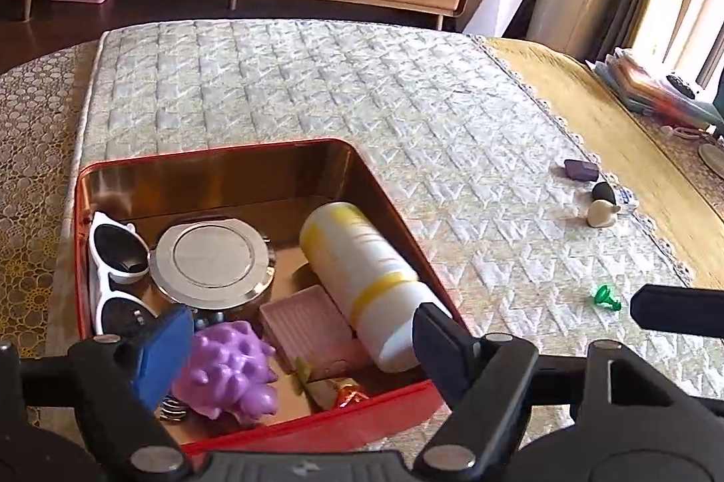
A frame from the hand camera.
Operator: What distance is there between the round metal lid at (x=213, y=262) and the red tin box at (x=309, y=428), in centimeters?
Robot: 12.1 centimeters
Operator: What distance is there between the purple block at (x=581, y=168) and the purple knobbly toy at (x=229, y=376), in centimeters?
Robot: 41.1 centimeters
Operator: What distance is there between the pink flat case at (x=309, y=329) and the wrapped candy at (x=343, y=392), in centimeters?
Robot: 5.3 centimeters
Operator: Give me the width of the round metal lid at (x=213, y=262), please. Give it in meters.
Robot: 0.070 meters
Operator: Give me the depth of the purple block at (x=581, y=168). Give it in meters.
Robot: 0.452 meters
